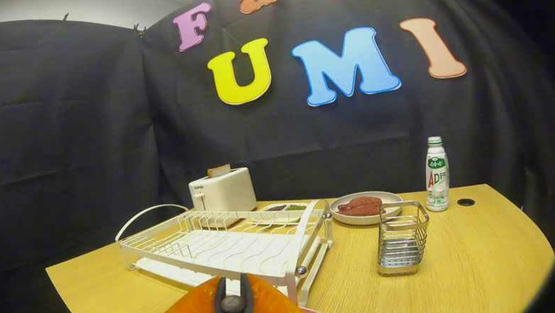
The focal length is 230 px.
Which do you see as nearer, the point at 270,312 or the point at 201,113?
the point at 270,312

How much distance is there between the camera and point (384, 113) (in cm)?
72.2

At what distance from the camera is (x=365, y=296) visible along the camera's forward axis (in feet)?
0.793

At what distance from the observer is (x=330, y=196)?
0.826 metres

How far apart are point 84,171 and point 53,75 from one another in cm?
58.1

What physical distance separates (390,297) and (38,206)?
1.152m

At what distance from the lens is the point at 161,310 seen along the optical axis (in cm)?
23.5

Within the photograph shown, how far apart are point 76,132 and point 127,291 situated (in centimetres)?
87.5

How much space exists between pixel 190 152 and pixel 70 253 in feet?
2.642

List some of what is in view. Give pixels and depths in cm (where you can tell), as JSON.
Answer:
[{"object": "metal mesh basket", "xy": [402, 239]}, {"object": "white toaster", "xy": [222, 190], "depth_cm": 62.9}, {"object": "white bottle", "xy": [436, 175]}, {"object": "white wire dish rack", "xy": [227, 249]}]

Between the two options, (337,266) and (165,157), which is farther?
(165,157)

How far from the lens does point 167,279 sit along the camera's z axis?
0.334m

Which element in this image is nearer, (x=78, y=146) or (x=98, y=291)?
(x=98, y=291)

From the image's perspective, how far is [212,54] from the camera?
97.7 centimetres

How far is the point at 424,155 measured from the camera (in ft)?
2.209

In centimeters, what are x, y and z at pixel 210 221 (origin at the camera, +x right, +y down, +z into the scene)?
(-19.3, 21.6, 63.2)

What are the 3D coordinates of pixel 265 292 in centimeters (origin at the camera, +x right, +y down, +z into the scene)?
(-0.3, 8.1, 10.3)

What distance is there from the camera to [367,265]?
12.76 inches
